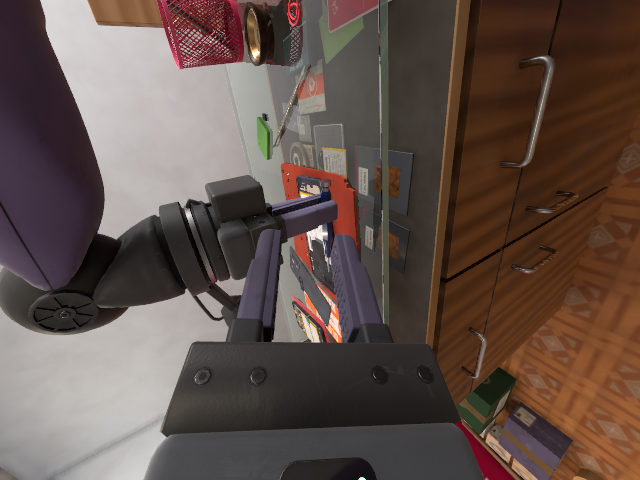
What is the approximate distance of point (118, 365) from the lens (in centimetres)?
156.1

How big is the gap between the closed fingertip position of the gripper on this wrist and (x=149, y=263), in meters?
0.10

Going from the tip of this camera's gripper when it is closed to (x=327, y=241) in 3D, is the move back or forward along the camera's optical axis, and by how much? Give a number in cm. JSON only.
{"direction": "forward", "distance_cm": 11.4}

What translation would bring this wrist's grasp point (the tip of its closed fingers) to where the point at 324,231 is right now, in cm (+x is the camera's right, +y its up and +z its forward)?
(1.2, 1.0, 10.9)

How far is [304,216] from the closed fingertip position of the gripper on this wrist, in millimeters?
72

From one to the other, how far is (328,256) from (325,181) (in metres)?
0.08

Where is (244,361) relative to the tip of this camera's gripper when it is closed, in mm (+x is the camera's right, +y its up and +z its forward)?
(-12, -29, -69)

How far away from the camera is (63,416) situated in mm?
1496

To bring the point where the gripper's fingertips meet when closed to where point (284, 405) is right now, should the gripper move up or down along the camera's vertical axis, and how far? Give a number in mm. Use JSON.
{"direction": "down", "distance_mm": 36}

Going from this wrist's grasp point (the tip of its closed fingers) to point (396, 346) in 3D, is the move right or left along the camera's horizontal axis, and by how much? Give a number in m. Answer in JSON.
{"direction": "right", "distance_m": 0.030}

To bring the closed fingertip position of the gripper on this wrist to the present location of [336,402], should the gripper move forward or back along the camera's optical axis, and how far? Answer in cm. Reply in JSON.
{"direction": "back", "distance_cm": 7.3}

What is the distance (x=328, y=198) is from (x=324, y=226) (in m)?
0.03

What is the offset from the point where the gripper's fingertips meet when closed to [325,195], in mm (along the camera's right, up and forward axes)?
(12, 42, 86)

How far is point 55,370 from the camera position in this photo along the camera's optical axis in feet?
4.58

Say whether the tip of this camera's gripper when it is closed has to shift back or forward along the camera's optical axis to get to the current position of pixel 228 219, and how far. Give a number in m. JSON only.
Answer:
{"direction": "forward", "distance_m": 0.038}

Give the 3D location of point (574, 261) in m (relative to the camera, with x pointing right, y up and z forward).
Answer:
(0.779, -0.066, 0.729)

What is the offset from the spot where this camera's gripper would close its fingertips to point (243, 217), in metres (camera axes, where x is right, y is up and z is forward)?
(-0.049, 0.018, 0.044)

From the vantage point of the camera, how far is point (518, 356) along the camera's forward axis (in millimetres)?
1098

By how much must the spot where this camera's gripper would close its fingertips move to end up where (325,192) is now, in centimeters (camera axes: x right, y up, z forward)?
(1.2, 4.5, 8.6)
